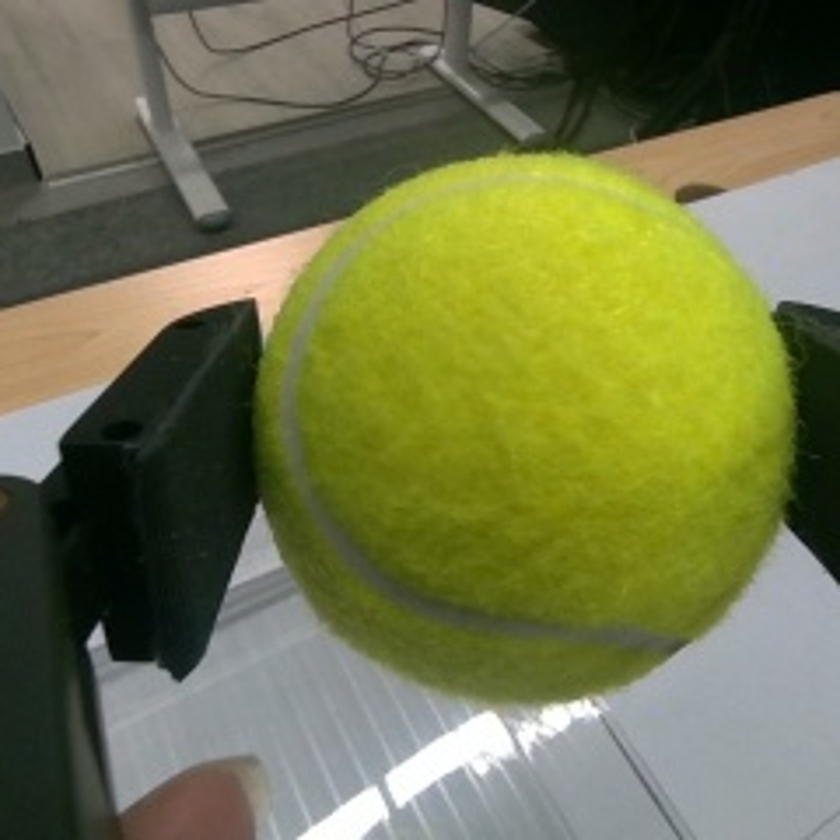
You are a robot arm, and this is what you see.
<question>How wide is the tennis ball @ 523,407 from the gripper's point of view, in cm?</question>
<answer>6.6 cm</answer>
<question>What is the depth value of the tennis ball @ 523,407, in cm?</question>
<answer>8.1 cm</answer>
